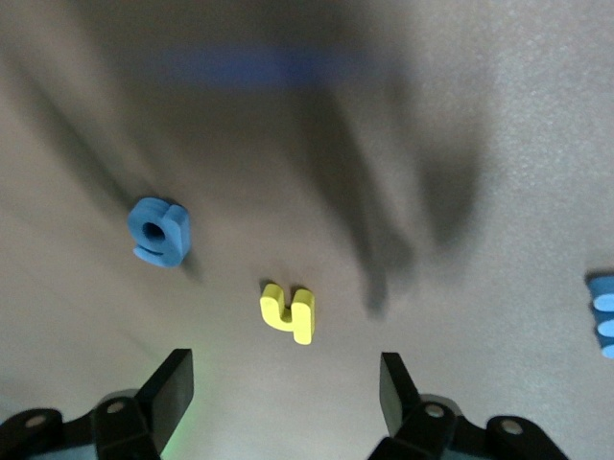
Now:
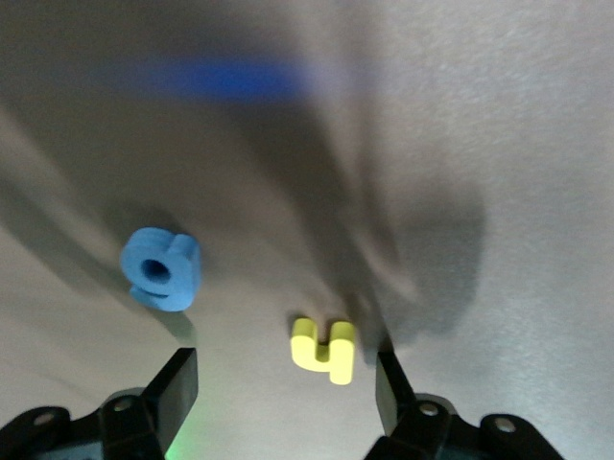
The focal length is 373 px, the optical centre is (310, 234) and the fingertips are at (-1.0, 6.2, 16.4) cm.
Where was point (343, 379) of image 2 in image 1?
[305, 340]
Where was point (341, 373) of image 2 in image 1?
[302, 333]
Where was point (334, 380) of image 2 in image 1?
[297, 340]
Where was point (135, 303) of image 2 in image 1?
[138, 256]
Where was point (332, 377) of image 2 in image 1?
[295, 336]
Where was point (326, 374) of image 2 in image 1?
[290, 333]
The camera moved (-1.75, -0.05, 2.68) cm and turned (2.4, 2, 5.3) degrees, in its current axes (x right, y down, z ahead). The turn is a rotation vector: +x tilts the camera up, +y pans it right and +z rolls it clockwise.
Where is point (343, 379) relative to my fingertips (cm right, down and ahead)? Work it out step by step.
In image 1: (305, 340)
Lens distortion: small
With the camera's turn undone = (305, 340) rotated by (-2.4, -2, -5.3) degrees = (303, 358)
Disparity in x = 303 − 343 = -40 px
Pixels from centre = 303 − 310 = -7 px
Depth = (focal length × move right − pixels from centre × move ahead) / disparity = (373 × (-1.75) − (-7) × 2.68) / (-40) = (-652.75 − (-18.76)) / (-40) = -633.99 / (-40) = 15.8 cm
Right of the camera = (x − centre x) × depth / focal length = (343 − 310) × 15.8 / 373 = 1.4 cm
Down from the camera = (y − centre y) × depth / focal length = (379 − 234) × 15.8 / 373 = 6.1 cm
From the fingertips = (right, down, depth) − fingertips = (1.4, 6.1, 15.8) − (-1.0, 6.2, 16.4) = (2.4, -0.1, -0.6) cm
Would the fingertips close on that exact spot? maybe
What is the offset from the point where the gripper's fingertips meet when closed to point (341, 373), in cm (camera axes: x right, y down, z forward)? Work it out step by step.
In image 1: (302, 333)
Lens distortion: small
With the camera's turn undone = (302, 333) rotated by (-2.4, -2, -5.3) degrees = (299, 351)
Disparity in x = 299 − 341 = -42 px
Pixels from centre = 299 − 310 = -11 px
Depth = (focal length × move right − pixels from centre × move ahead) / disparity = (373 × (-1.75) − (-11) × 2.68) / (-42) = (-652.75 − (-29.48)) / (-42) = -623.27 / (-42) = 14.8 cm
Right of the camera = (x − centre x) × depth / focal length = (341 − 310) × 14.8 / 373 = 1.2 cm
Down from the camera = (y − centre y) × depth / focal length = (373 − 234) × 14.8 / 373 = 5.5 cm
From the fingertips = (right, down, depth) − fingertips = (1.2, 5.5, 14.8) − (-1.0, 6.2, 16.4) = (2.2, -0.7, -1.6) cm
Would the fingertips close on that exact spot? maybe
